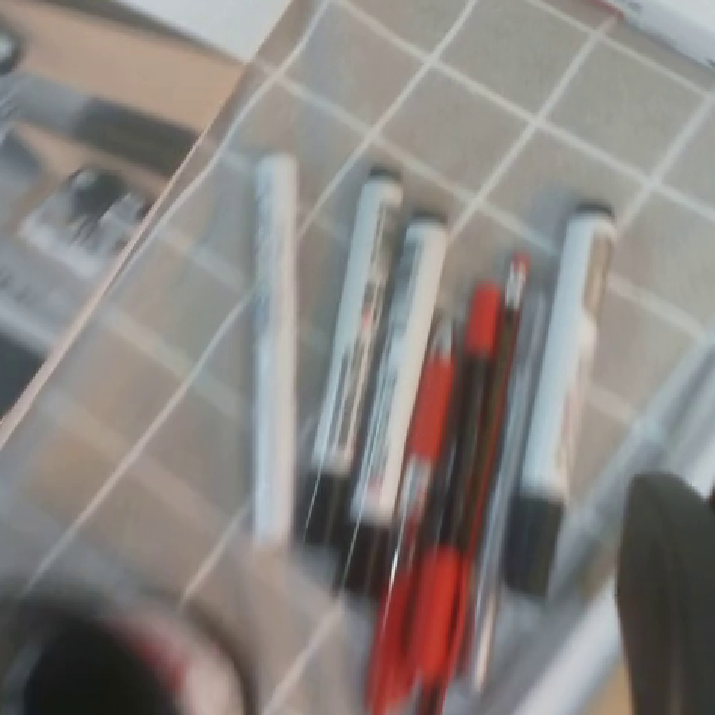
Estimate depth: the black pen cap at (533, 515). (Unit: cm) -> approximately 30.0 cm
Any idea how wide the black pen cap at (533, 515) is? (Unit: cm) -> approximately 1.6 cm
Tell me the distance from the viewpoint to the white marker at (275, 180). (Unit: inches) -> approximately 13.2 in
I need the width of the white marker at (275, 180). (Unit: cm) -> approximately 1.4 cm
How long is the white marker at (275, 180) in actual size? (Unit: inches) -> approximately 5.5 in
